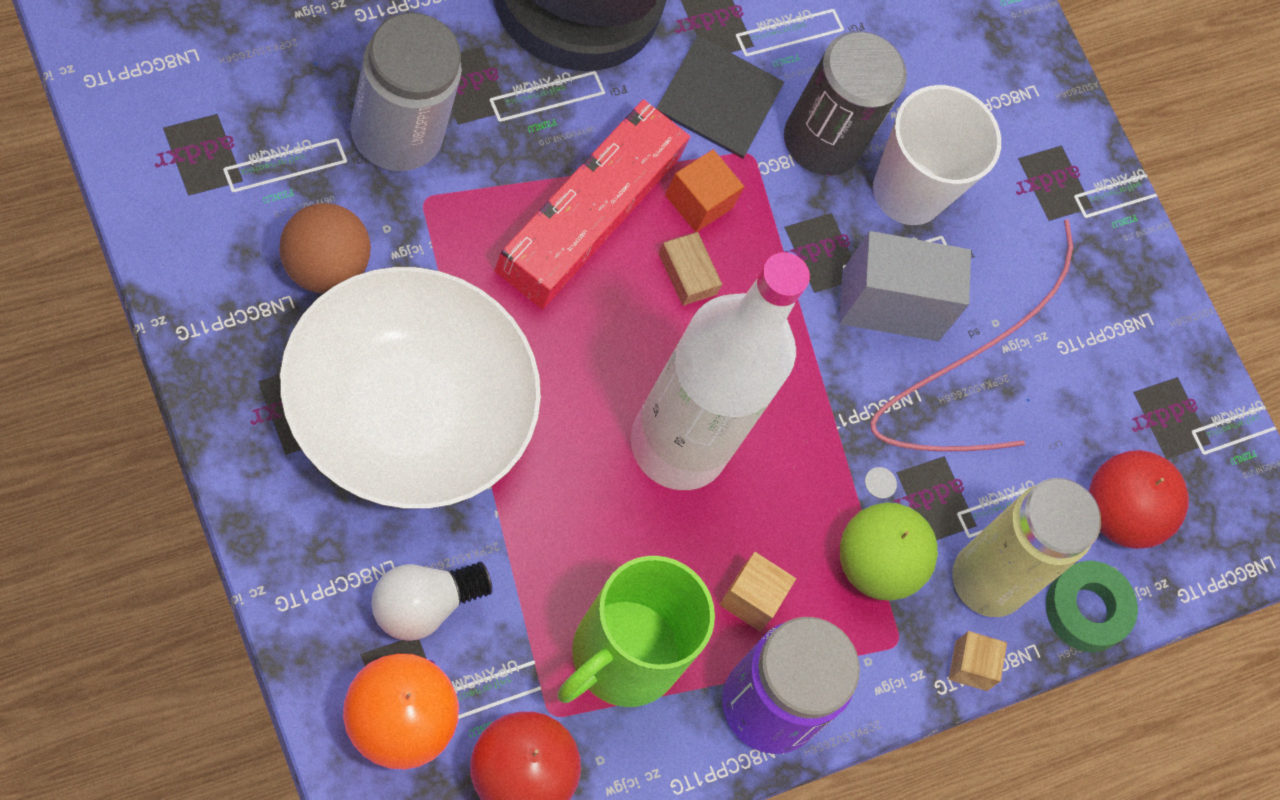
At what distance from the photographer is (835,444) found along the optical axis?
5.755ft

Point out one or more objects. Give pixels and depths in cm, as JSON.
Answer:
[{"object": "ball", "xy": [324, 246], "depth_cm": 165.6}, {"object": "jar", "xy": [1026, 547], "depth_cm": 160.5}]

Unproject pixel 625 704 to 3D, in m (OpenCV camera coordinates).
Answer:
(-0.010, 0.217, 1.636)

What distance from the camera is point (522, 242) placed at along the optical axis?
172.1cm

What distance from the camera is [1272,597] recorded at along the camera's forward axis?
1784 mm

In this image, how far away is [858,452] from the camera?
1.756 metres

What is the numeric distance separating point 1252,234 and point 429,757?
6.026ft

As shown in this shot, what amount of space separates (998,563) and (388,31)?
1.912 ft

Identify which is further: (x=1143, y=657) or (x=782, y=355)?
(x=1143, y=657)

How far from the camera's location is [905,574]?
1.662m

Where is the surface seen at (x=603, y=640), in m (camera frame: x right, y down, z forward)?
(-0.025, 0.163, 1.560)

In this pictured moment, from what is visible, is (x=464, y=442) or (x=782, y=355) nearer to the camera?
(x=782, y=355)

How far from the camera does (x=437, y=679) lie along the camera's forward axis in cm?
155.4

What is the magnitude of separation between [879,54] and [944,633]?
440 mm

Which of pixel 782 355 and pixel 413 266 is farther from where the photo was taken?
pixel 413 266

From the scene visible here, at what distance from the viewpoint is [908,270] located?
1.742 metres

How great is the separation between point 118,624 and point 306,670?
1.001 m

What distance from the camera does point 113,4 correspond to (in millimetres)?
1766
